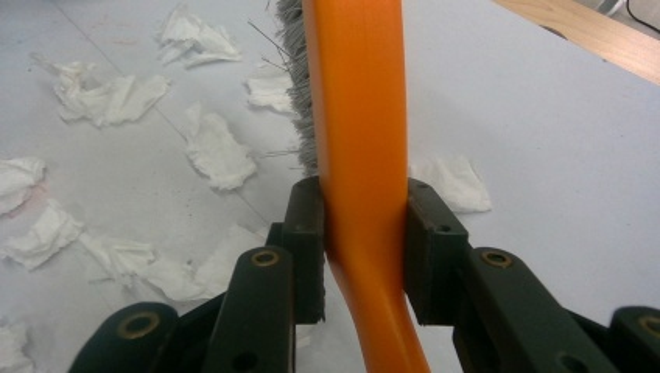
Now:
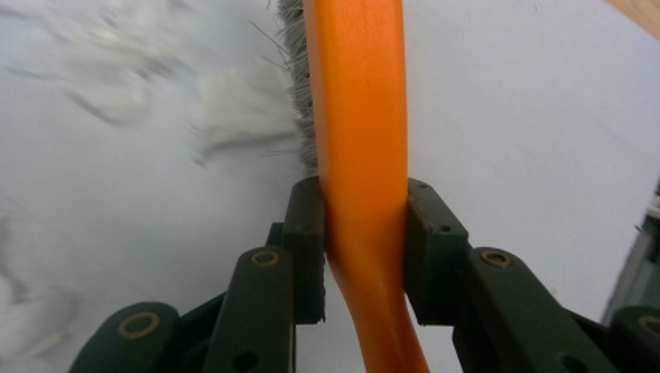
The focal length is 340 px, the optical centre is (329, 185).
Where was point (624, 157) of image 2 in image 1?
out of view
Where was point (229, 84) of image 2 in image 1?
[432, 170]
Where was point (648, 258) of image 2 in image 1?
out of view
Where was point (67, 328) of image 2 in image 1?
[307, 337]
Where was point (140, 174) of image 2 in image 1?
hidden
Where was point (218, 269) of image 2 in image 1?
hidden
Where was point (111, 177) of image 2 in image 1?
hidden
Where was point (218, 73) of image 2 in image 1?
[423, 162]
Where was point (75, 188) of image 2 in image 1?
hidden
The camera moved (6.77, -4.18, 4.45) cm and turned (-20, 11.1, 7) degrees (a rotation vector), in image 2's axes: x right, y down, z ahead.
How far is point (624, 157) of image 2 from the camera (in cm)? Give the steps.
In image 1: out of view, so can't triangulate
Depth ≈ 20.5 cm
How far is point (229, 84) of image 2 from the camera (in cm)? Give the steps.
In image 1: (432, 170)
Lens distortion: small
With the camera's turn undone = (432, 170) rotated by (20, -11.1, -7) degrees = (358, 38)
Parallax in x = 358 − 229 = 129 px
Pixels from centre = 358 − 329 = 29 px
Depth = (focal length × move right − pixels from centre × move ahead) ÷ parallax = (340 × 6.77 − 29 × 4.45) ÷ 129 = (2301.8 − 129.05) ÷ 129 = 2172.75 ÷ 129 = 16.8 cm
